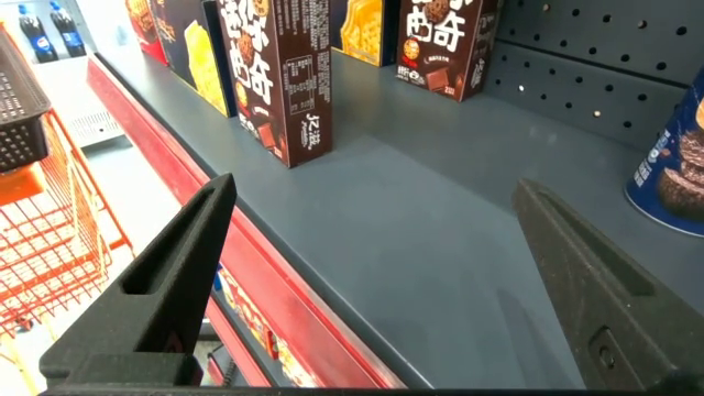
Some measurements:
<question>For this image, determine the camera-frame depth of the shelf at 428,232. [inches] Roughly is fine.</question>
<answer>9</answer>
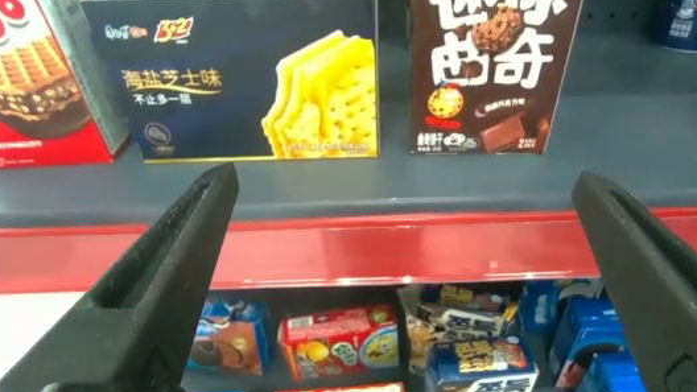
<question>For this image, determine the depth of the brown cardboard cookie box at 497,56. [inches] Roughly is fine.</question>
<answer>10</answer>
